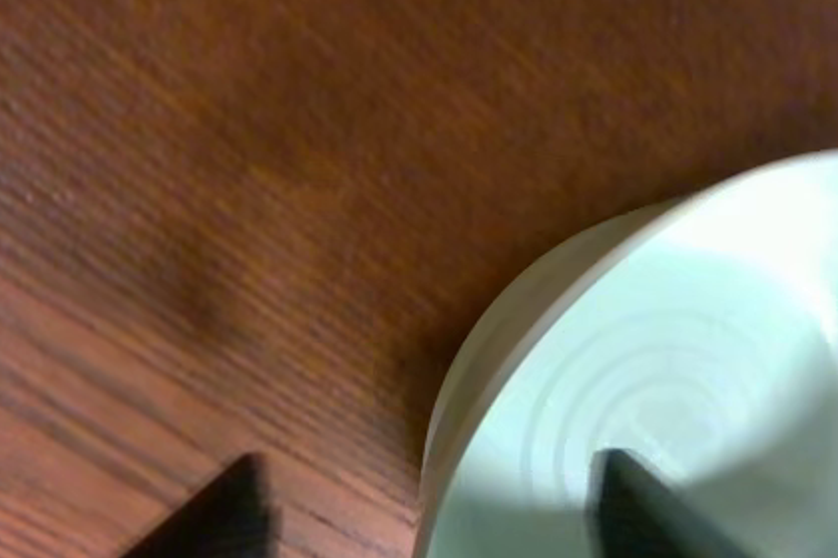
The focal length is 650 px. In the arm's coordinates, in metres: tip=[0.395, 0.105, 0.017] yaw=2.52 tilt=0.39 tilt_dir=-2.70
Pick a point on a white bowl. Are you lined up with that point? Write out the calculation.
White bowl: at (799, 335)
Spot straight below the gripper: (404, 416)
Offset right in the picture ≈ 0.084 m
Offset up in the picture ≈ 0.013 m
Picture right, in the arm's axes = (cos(yaw), sin(yaw)) = (cos(2.52), sin(2.52)) = (-0.813, 0.582)
Picture up, in the arm's axes = (-sin(yaw), cos(yaw)) = (-0.582, -0.813)
Move = offset right * picture right + offset up * picture up = 0.084 * (-0.813, 0.582) + 0.013 * (-0.582, -0.813) = (-0.076, 0.038) m
New position = tip + move = (0.395, 0.105) + (-0.076, 0.038) = (0.319, 0.143) m
Length of the move = sqrt((-0.076)^2 + 0.038^2) = 0.085 m
Lined up (within 0.02 m)? 0.085 >= 0.02, so no
